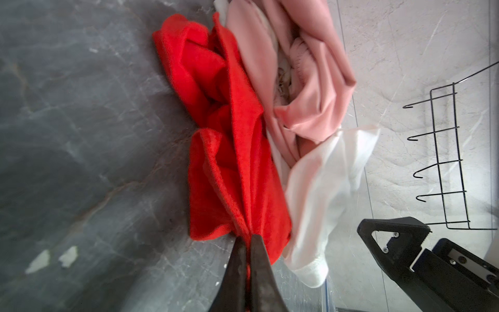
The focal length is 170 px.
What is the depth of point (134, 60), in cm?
10.1
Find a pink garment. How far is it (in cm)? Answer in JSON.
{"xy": [307, 115], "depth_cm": 13.0}
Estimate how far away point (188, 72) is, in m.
0.111
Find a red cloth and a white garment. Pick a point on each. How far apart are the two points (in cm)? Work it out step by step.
Red cloth: at (238, 202), depth ≈ 9.5 cm
White garment: at (323, 180), depth ≈ 15.6 cm
Difference in the image plane ≈ 7.2 cm
Depth difference = 15.6 − 9.5 = 6.1 cm
Straight-line distance = √(difference in the image plane² + depth difference²) = √(7.2² + 6.1²) = 9.4 cm
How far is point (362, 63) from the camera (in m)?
0.439
